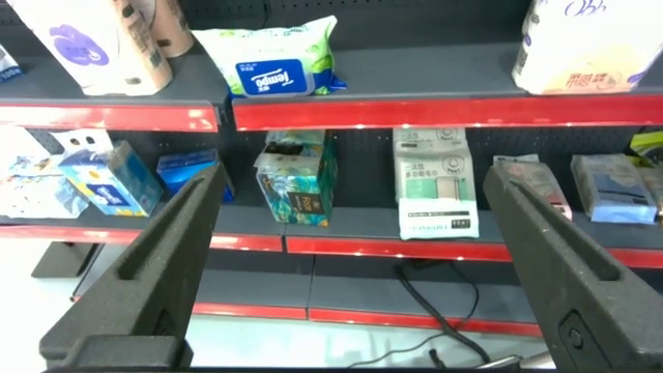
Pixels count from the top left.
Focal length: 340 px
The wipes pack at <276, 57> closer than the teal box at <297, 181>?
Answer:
yes
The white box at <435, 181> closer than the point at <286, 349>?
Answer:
yes
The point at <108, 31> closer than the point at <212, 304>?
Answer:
yes
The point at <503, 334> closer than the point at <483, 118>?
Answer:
no
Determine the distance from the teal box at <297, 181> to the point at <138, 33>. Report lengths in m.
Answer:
Looks like 0.359 m.
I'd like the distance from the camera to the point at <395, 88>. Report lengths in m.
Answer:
I'd estimate 0.498 m.
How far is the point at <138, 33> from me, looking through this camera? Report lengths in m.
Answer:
Somewhere near 0.478 m.
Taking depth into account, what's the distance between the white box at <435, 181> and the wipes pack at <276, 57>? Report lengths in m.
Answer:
Straight line: 0.470 m.
